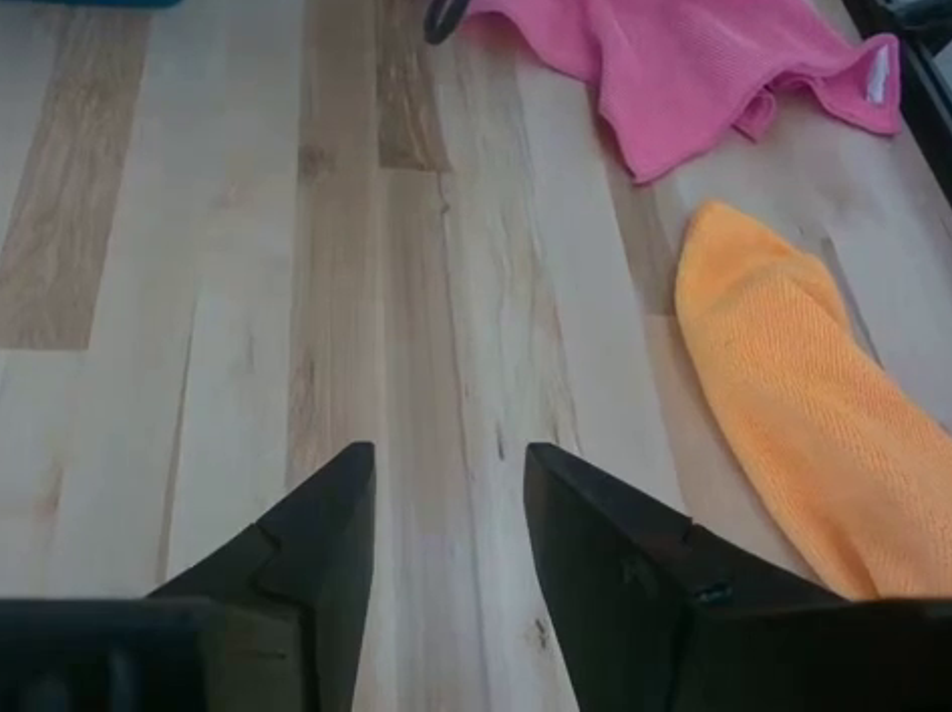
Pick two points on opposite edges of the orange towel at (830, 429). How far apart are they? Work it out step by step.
True size: about 7.4 cm
Endpoints: (759, 490), (890, 380)
Size in pixels = sqrt((890 - 759)^2 + (490 - 380)^2) = 171 px
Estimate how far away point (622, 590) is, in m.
0.071
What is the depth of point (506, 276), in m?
0.332
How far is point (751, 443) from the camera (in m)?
0.294
